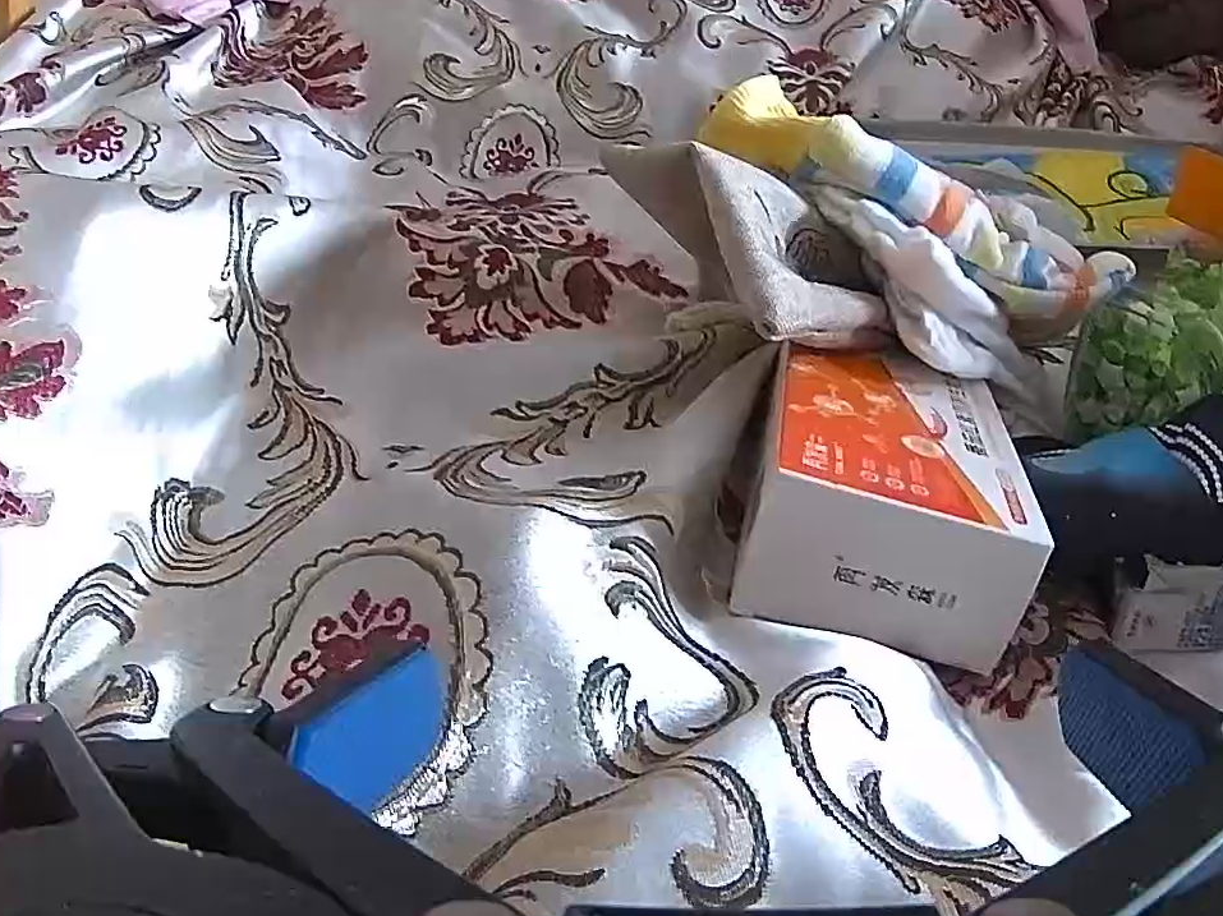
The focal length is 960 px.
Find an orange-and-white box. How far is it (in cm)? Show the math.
Position in the image: (892, 521)
Edges: (761, 469), (1050, 540)
Size in pixels = sqrt((1050 - 761)^2 + (540 - 469)^2) = 298 px
Physical size: about 7.9 cm
Distance from the camera = focal length * physical size / size in pixels = 960 * 7.9 / 298 = 25.4 cm
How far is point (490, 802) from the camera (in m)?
0.18
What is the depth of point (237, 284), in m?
0.30
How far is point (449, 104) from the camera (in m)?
0.59
